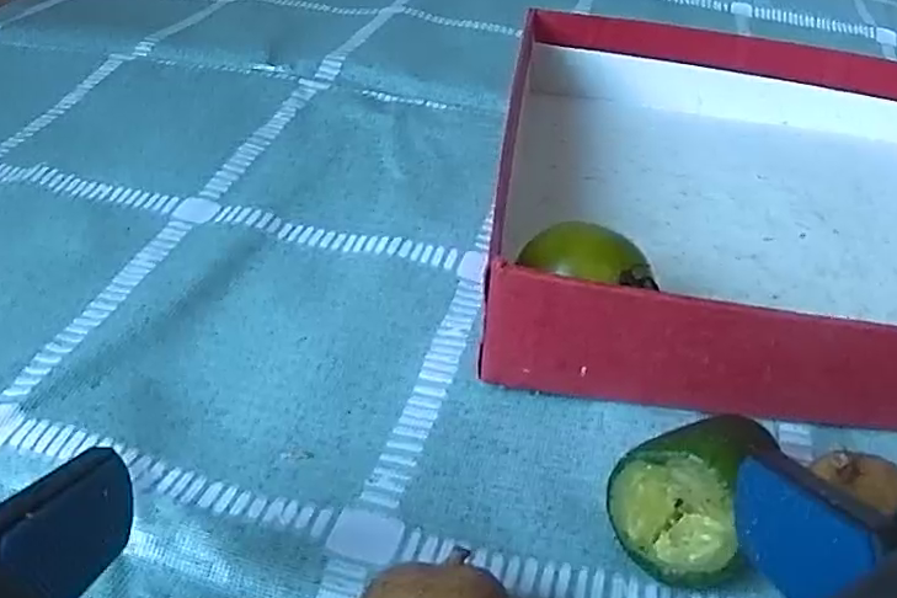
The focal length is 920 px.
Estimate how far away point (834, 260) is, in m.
0.268
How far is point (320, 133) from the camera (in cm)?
32.9
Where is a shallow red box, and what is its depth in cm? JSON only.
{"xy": [868, 239], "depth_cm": 28.1}
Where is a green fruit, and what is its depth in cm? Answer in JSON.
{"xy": [581, 250], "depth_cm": 20.8}
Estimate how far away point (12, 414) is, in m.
0.193
